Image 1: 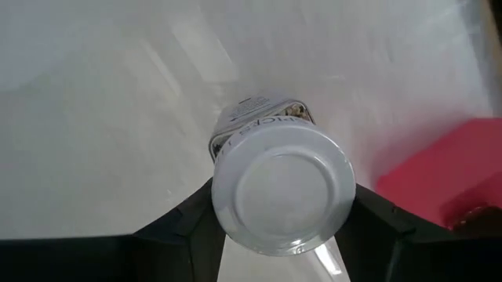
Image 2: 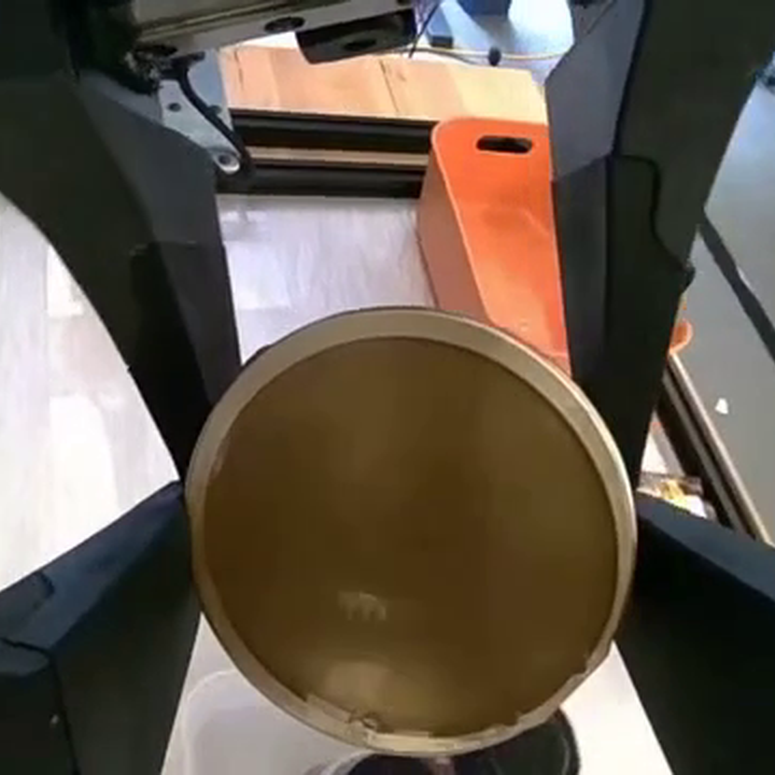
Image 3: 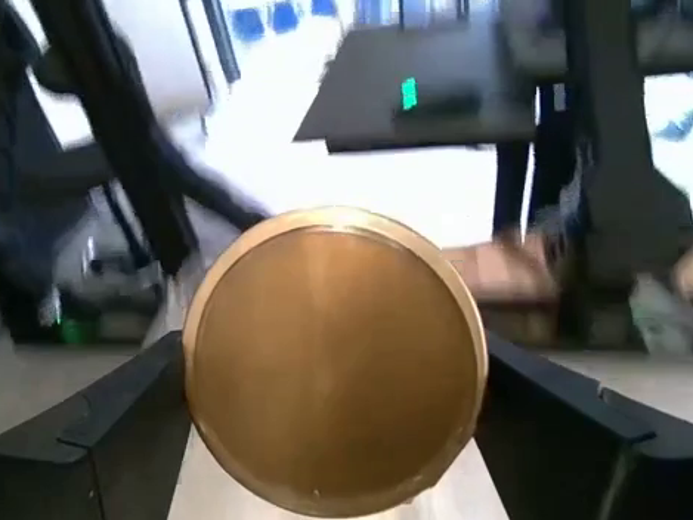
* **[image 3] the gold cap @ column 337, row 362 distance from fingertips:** 1.6 centimeters.
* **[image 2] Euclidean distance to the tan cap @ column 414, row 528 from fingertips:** 1.5 centimeters.
